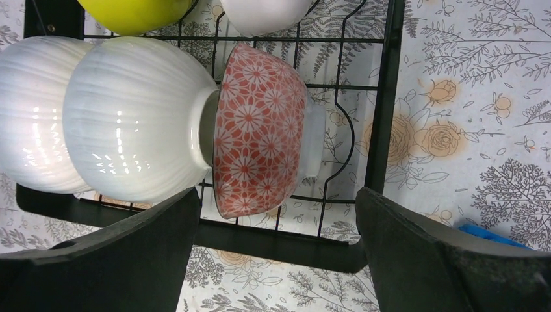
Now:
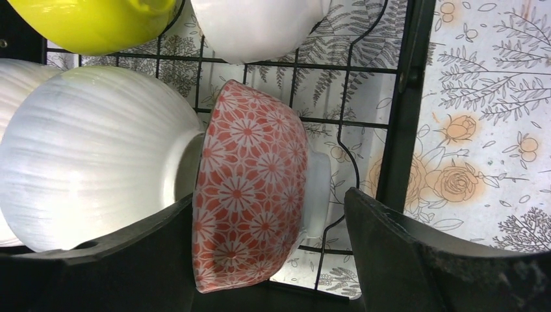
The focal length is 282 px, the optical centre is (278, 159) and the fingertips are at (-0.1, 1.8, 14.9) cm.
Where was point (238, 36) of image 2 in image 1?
[249, 6]
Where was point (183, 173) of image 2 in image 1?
[205, 120]
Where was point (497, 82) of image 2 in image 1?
[473, 49]
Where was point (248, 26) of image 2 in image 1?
out of view
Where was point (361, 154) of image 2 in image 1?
[356, 118]
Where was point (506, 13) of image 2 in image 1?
out of view
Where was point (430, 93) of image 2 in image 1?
[415, 62]
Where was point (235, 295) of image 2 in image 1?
[246, 238]
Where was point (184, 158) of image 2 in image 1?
[205, 109]
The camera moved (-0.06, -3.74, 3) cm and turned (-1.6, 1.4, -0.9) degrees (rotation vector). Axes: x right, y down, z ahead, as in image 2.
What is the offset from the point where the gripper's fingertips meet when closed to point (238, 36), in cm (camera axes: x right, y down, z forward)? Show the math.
Match in image 1: (249, 6)
Lens distortion: small
Corrected for the turn = (249, 6) rotated by (1.6, -1.4, 0.9) degrees = (244, -5)
Disparity in y = -5 - 36 = -41 px
Pixels from centre = -5 - 159 = -164 px
Depth = (focal length * move down - pixels from centre * move ahead) / disparity = (282 * (-3.74) - (-164) * 3) / (-41) = (-1054.68 - (-492)) / (-41) = -562.68 / (-41) = 13.7 cm
Right of the camera = (x - centre x) * depth / focal length = (238 - 278) * 13.7 / 282 = -1.9 cm
Down from the camera = (y - centre y) * depth / focal length = (36 - 159) * 13.7 / 282 = -6.0 cm
From the fingertips = (right, down, depth) - fingertips = (-1.9, -6.0, 13.7) - (-0.1, 1.8, 14.9) = (-1.8, -7.8, -1.2) cm
Between the fingers? no
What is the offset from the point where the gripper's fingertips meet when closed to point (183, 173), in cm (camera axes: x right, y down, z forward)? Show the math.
Match in image 1: (205, 120)
Lens distortion: small
Corrected for the turn = (205, 120) rotated by (1.6, -1.4, 0.9) degrees = (198, 110)
Disparity in y = 110 - 173 = -63 px
Pixels from centre = 110 - 159 = -49 px
Depth = (focal length * move down - pixels from centre * move ahead) / disparity = (282 * (-3.74) - (-49) * 3) / (-63) = (-1054.68 - (-147)) / (-63) = -907.68 / (-63) = 14.4 cm
Right of the camera = (x - centre x) * depth / focal length = (183 - 278) * 14.4 / 282 = -4.9 cm
Down from the camera = (y - centre y) * depth / focal length = (173 - 159) * 14.4 / 282 = 0.7 cm
From the fingertips = (right, down, depth) - fingertips = (-4.9, 0.7, 14.4) - (-0.1, 1.8, 14.9) = (-4.8, -1.1, -0.5) cm
Between the fingers? maybe
